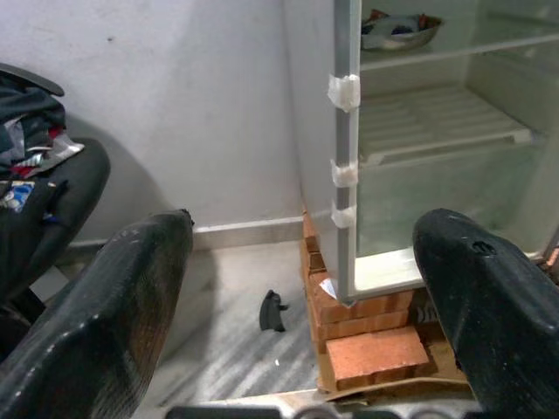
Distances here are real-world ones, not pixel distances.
How far are pixel <7, 127> and pixel <241, 376> from each other? Tell me briefly. The estimated distance from pixel <241, 376> to pixel <7, 127> is 71.5 cm.
how far apart pixel <57, 92> and pixel <211, 82>
Tell me briefly. distance from pixel <57, 92> to pixel <211, 82> is roughly 34.1 cm
Let me know the depth of pixel <196, 144>. Tell me briefly. In camera coordinates, pixel <196, 144> has a depth of 94.4 cm.
Compute the depth of pixel <211, 82> in camera coordinates. Tell me briefly. The depth of pixel <211, 82> is 85.7 cm.
Camera-to-pixel <362, 330> range? Tell me briefly. Pixel <362, 330> sits 79.4 cm from the camera.
Camera distance of pixel <57, 92>? Tell me briefly. The picture puts pixel <57, 92> at a depth of 77.4 cm.
Looking at this photo, what's the depth of pixel <120, 247>? Tell me briefly. The z-distance from the camera to pixel <120, 247> is 7.0 cm.
